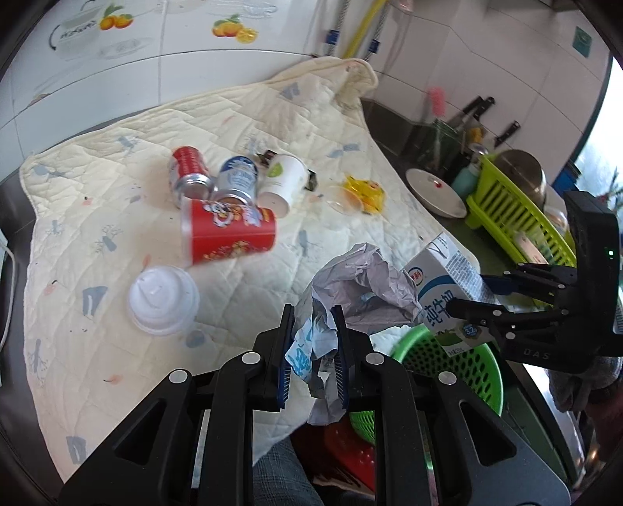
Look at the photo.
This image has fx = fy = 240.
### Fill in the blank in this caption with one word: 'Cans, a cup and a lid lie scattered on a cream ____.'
Quilt

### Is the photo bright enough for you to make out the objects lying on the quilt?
Yes, the quilt and the objects on it are well lit and easy to make out.

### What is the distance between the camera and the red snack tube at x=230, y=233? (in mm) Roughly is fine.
About 253 millimetres.

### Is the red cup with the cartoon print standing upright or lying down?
Lying on its side

